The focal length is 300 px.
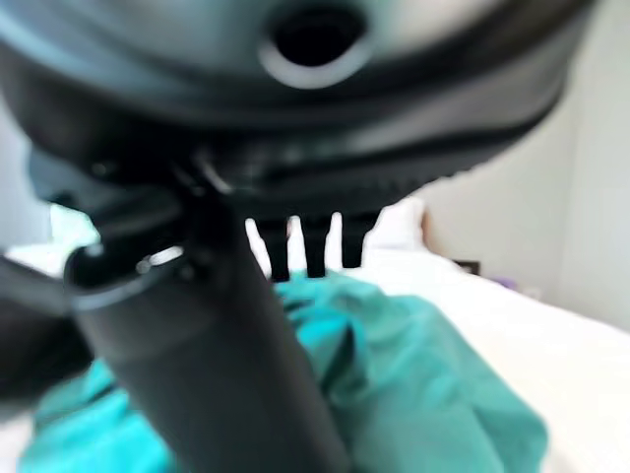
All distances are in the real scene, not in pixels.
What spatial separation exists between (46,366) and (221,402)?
0.405ft

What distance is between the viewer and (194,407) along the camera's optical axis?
2.40 inches

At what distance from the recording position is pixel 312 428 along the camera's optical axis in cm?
7.6

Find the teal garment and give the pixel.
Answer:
(424, 404)

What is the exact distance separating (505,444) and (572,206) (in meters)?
1.720

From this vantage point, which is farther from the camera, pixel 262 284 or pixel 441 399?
pixel 441 399

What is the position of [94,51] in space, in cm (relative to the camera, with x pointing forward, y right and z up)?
(4.3, -3.2, 2.8)

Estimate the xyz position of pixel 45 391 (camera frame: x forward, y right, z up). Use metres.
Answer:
(0.139, -0.126, -0.069)

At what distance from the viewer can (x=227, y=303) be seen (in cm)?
5.9

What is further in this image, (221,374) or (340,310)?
(340,310)

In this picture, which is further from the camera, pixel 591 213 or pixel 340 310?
pixel 591 213

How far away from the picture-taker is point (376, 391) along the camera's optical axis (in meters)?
0.133

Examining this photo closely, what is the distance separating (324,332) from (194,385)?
11.4 cm

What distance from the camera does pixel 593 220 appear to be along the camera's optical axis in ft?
4.219

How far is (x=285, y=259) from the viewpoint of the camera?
0.127 meters

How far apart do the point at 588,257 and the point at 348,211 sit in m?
1.732

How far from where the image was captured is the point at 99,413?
4.95 inches

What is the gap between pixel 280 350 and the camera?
6.9cm
